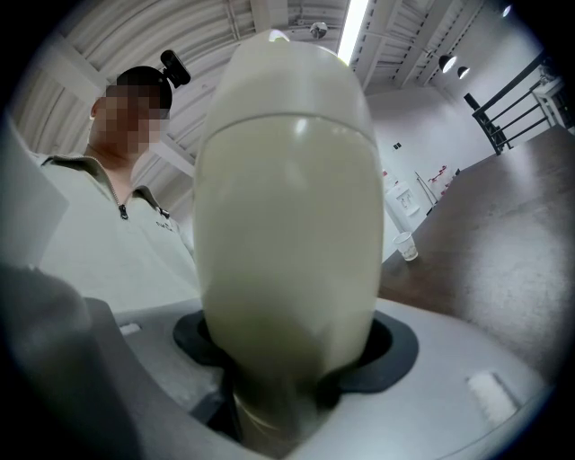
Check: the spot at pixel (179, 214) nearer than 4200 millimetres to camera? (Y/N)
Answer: Y
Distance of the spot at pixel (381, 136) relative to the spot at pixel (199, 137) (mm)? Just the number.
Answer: 2823
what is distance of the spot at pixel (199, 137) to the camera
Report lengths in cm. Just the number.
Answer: 148.6
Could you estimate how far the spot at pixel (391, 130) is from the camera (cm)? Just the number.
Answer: 174.5
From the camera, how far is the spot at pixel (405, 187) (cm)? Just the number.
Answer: 138.4
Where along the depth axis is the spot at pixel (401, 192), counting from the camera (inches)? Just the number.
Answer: 55.2
